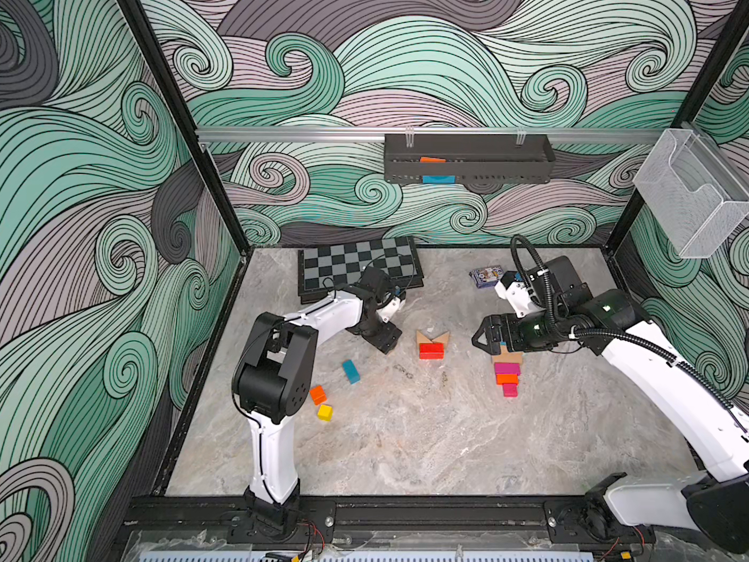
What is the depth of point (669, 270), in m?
1.019
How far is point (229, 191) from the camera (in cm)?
112.1
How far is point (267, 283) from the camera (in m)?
1.148
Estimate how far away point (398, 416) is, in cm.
89.0
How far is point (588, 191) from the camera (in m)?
1.132
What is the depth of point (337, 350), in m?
0.995
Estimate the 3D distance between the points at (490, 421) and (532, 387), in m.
0.140
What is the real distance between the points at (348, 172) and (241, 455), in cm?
74.8
